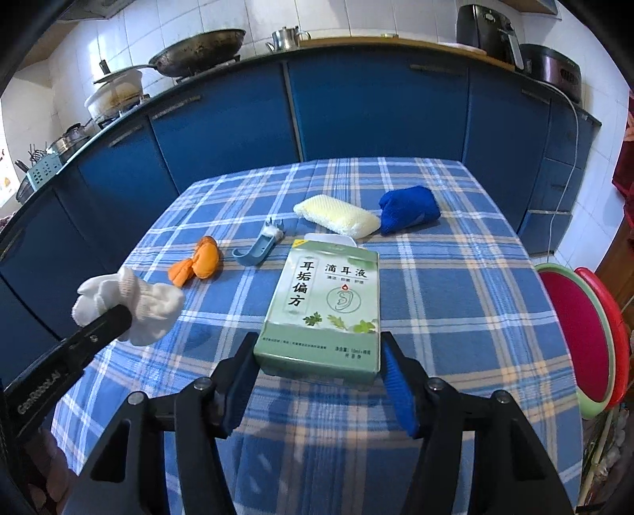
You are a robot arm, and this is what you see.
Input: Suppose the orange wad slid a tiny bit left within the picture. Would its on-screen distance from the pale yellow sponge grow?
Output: yes
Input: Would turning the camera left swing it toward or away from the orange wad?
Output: toward
